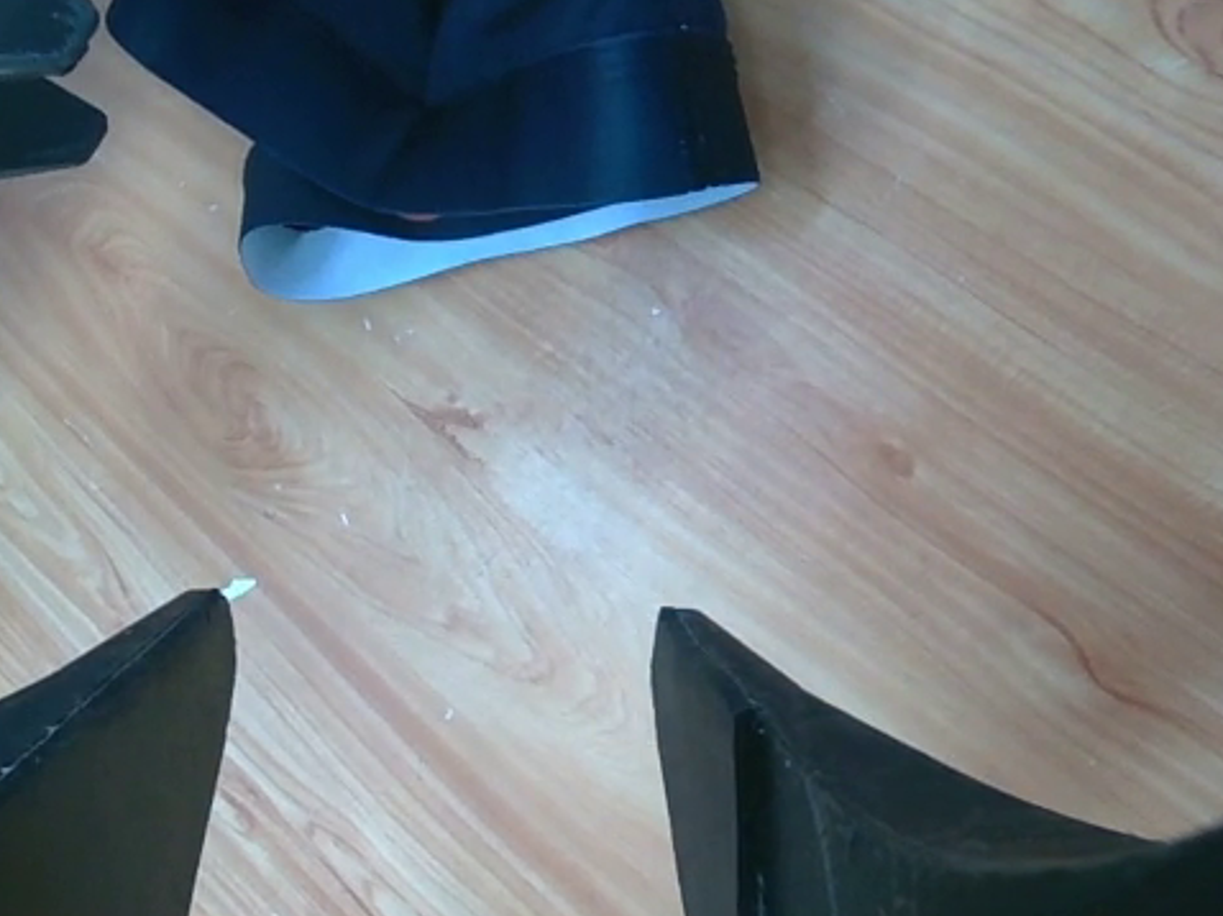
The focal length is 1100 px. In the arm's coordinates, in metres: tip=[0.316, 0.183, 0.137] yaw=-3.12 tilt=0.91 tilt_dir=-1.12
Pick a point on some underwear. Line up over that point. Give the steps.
Underwear: pixel (451, 34)
Spot straight below the gripper: (712, 527)
Gap right in the image ≈ -0.054 m
Gap up in the image ≈ 0.113 m
Image right, in the arm's axes = (cos(yaw), sin(yaw)) = (cos(-3.12), sin(-3.12)) = (-1.000, -0.022)
Image up, in the arm's axes = (-sin(yaw), cos(yaw)) = (0.022, -1.000)
Move = gap right × image right + gap up × image up = -0.054 × (-1.000, -0.022) + 0.113 × (0.022, -1.000) = (0.056, -0.112) m
Target = tip + move = (0.316, 0.183) + (0.056, -0.112) = (0.372, 0.071) m
Distance to move = √(0.056² + (-0.112)²) = 0.125 m
Lined up before the move (within 0.02 m)? 0.125 ≥ 0.02, so no
